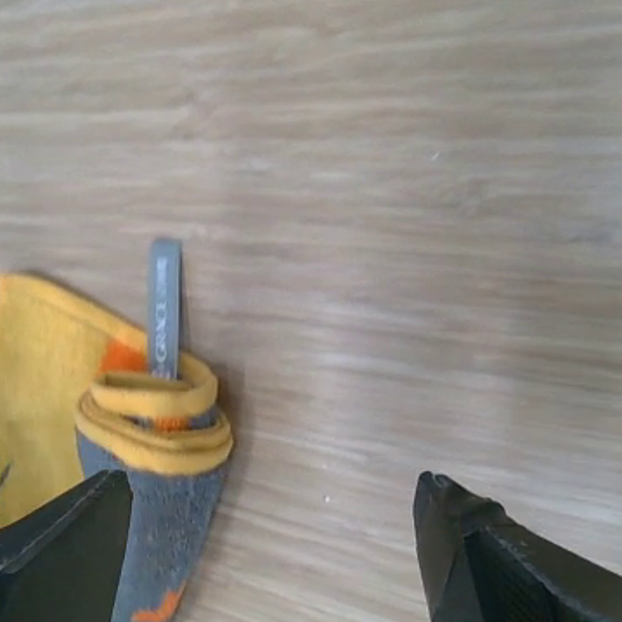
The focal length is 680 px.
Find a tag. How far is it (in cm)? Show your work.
Pixel: (165, 257)
Edge pixels: (162, 376), (165, 239)
Size in pixels = √((165 − 162)² + (376 − 239)²) = 137 px
Real size ≈ 5.2 cm
Depth = focal length × real size ÷ size in pixels = 680 × 5.2 ÷ 137 = 25.8 cm
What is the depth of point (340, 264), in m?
0.223
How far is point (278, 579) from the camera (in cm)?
26.7
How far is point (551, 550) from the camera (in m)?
0.099
